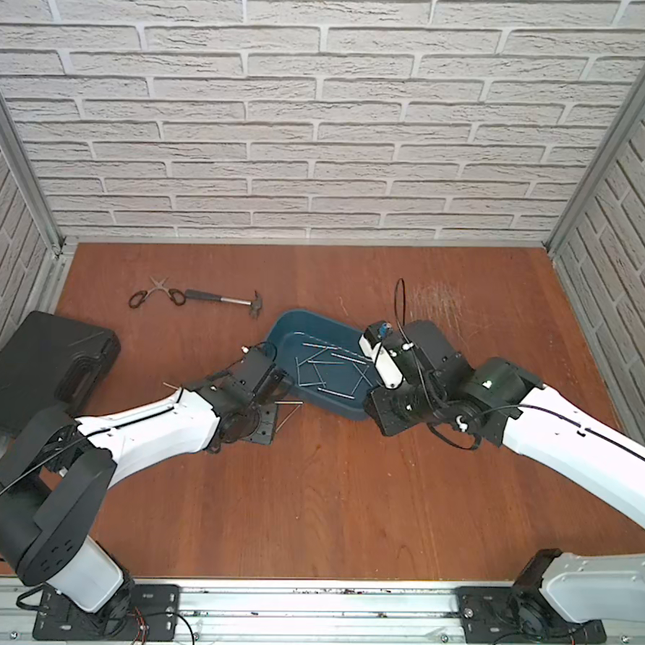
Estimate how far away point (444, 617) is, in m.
0.77
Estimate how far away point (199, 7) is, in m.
0.86
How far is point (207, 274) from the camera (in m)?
1.18
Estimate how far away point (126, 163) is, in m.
1.11
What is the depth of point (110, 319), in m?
1.10
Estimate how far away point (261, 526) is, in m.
0.84
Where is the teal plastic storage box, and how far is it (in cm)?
(328, 363), 102.2 cm
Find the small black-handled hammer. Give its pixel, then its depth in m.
(255, 304), 1.103 m
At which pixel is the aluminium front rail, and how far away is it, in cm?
(226, 637), 74.8 cm
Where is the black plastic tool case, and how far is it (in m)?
(47, 356), 0.965 m
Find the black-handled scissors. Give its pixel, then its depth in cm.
(137, 299), 112.0 cm
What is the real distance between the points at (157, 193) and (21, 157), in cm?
28.0
